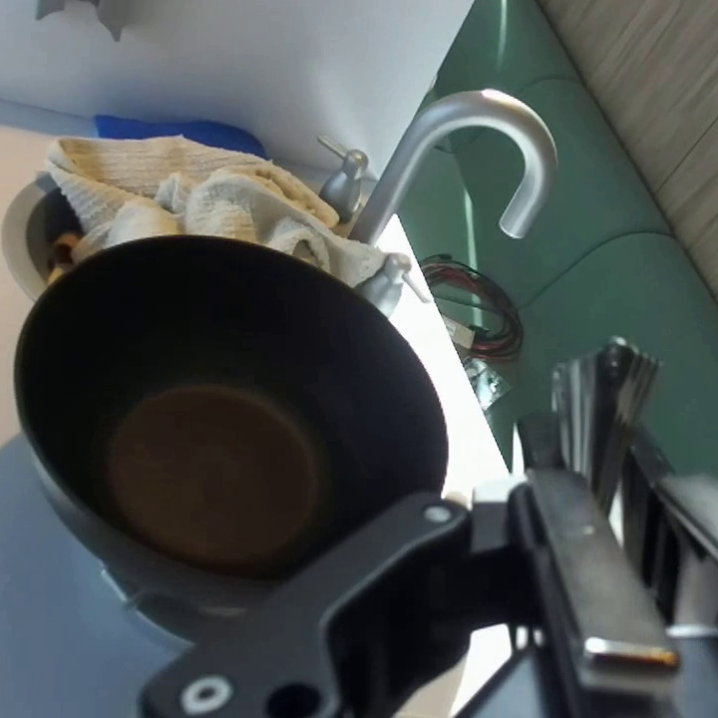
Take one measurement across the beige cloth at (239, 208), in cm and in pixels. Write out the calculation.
Real size ≈ 16.1 cm
Endpoints: (63, 193), (337, 217)
Apparent size = √((337 - 63)² + (217 - 193)²) = 275 px
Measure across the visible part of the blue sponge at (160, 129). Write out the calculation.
Real size ≈ 10.6 cm
Endpoints: (94, 121), (259, 142)
Apparent size = √((259 - 94)² + (142 - 121)²) = 166 px
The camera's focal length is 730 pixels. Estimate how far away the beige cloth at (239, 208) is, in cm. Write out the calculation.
Depth = focal length × real size / apparent size = 730 × 16.1 / 275 = 42.7 cm
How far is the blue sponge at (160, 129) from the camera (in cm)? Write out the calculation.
Depth = focal length × real size / apparent size = 730 × 10.6 / 166 = 46.6 cm
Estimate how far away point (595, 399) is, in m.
0.14
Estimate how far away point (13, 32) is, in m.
0.43
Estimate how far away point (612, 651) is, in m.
0.07
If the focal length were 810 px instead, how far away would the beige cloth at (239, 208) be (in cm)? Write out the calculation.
Depth = focal length × real size / apparent size = 810 × 16.1 / 275 = 47.4 cm
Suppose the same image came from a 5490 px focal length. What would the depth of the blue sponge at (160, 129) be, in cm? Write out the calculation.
Depth = focal length × real size / apparent size = 5490 × 10.6 / 166 = 350.6 cm
